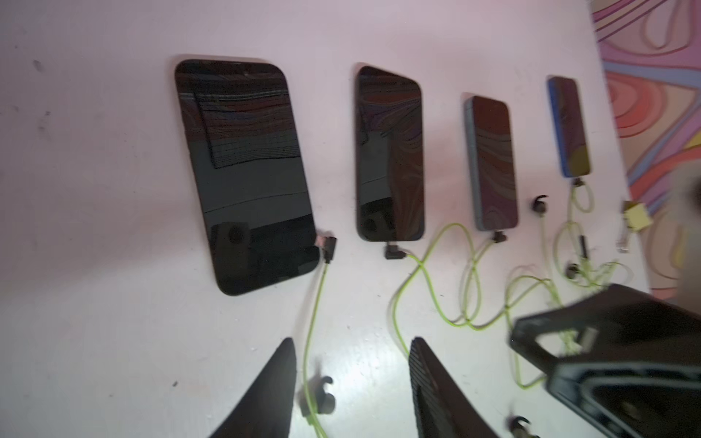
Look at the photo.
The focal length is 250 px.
Question: If the end effector should aim straight at the black phone at (487, 123), what in-plane move is needed in millimeters? Roughly is fine. Use a full sentence.
Answer: The end effector points straight at the black phone at (487, 123) after shifting 163mm right and 47mm up.

Question: How far forward, along the gripper's axis, is the black phone at (487, 123) from the tips of the jaws in millimeters? Roughly is fine. Use a full sentence.
Answer: Projected onto the approach axis, the distance from the fingertips to the black phone at (487, 123) comes to 244mm.

